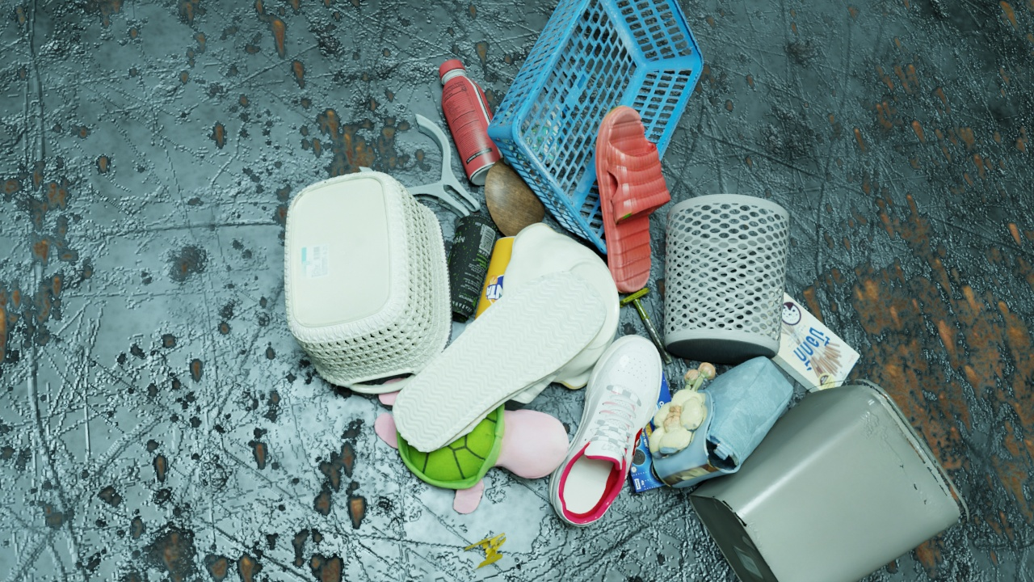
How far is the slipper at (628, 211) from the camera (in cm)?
95.7
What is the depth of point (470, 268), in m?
0.937
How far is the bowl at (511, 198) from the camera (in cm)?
98.5
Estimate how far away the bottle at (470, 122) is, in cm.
102.4
